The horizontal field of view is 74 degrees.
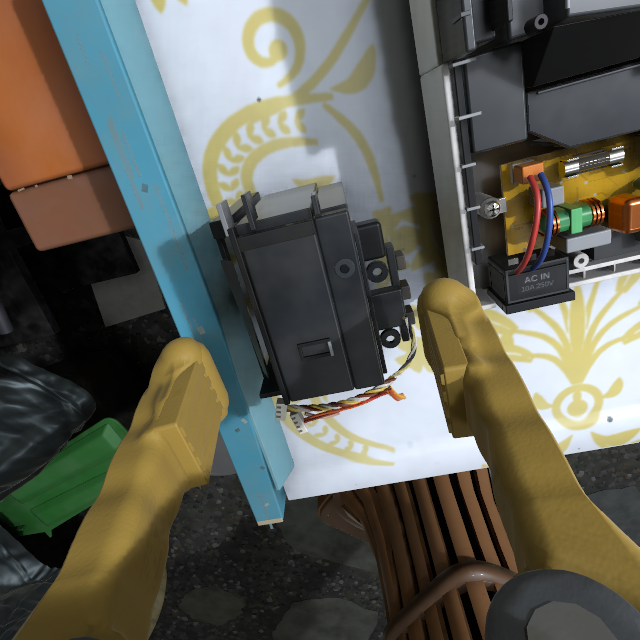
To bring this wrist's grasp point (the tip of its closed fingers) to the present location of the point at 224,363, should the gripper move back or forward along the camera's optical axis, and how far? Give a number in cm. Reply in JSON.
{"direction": "forward", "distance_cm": 6.8}

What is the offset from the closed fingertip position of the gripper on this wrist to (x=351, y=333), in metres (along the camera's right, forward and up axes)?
(0.011, 0.007, 0.005)

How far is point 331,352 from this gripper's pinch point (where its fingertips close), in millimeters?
9

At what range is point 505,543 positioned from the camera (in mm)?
611

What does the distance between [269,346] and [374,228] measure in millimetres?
53

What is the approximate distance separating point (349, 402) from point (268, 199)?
3.36 inches

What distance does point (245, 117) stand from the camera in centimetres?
17.6

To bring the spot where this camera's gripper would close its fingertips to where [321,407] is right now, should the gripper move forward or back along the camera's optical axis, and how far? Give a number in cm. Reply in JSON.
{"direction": "forward", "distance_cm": 2.5}

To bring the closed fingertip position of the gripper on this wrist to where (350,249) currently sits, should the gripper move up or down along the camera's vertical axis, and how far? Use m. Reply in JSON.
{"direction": "up", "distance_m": 0.031}

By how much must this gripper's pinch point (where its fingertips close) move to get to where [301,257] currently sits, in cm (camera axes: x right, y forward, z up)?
(-0.5, -0.4, 2.9)

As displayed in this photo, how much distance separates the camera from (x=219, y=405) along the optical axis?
5.29 inches

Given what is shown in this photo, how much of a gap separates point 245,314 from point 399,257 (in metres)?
0.059

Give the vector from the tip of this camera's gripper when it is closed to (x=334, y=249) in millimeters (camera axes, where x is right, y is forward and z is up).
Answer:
(5, -4, 31)

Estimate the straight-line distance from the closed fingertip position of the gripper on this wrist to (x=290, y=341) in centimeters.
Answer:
1.2

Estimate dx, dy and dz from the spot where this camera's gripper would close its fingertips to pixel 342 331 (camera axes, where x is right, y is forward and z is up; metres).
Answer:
(0.008, 0.007, 0.006)

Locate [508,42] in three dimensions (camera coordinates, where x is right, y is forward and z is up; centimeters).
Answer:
(5.2, 11.8, 7.7)

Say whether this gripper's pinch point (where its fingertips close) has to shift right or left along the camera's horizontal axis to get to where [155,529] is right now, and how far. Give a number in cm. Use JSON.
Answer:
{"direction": "left", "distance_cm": 3.3}

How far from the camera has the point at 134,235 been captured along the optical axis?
907 millimetres

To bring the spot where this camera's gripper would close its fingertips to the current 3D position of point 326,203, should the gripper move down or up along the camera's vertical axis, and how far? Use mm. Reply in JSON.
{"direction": "up", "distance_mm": 48}

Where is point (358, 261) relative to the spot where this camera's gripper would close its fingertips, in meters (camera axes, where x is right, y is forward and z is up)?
(0.013, -0.002, 0.028)
